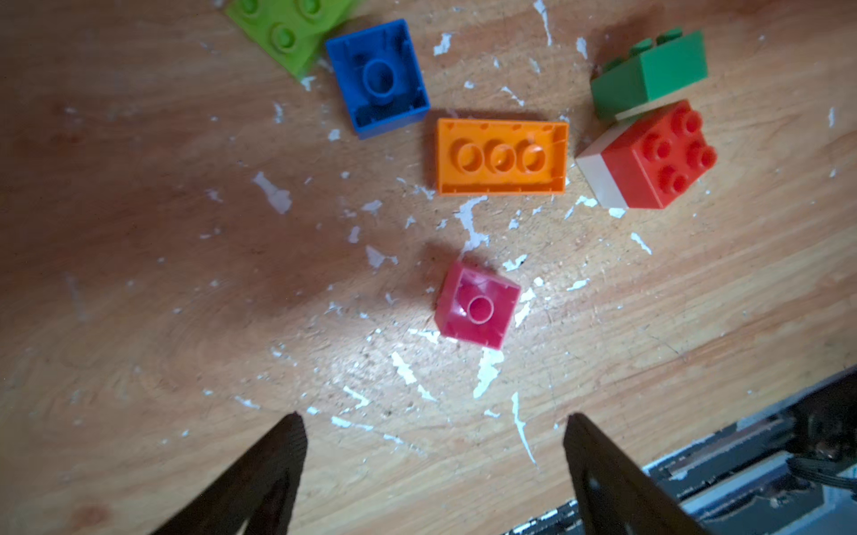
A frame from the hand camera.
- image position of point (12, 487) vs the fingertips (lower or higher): lower
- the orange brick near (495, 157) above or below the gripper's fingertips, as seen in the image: above
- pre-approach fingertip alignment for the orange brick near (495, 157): 3 cm to the right, 6 cm up
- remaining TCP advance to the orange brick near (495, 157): 9 cm
